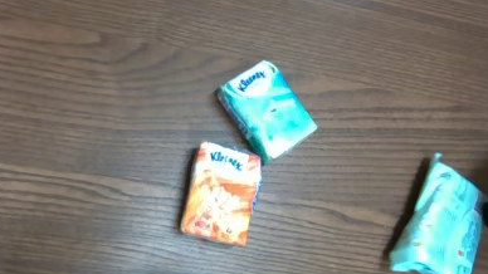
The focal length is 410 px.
**If this photo were mirrored horizontally, which would appear on the right, the teal packet at pixel (434, 252) or the orange packet at pixel (225, 179)?
1. the teal packet
2. the orange packet**
2.

**Suppose the teal packet at pixel (434, 252) gets carried past the orange packet at pixel (225, 179) to its far side. Would it go left or right across the image?
1. right
2. left**
2.

**Turn the image a quarter turn counterclockwise. Which of the orange packet at pixel (225, 179) or the teal packet at pixel (434, 252) would then be further right?
1. the teal packet
2. the orange packet**
1.

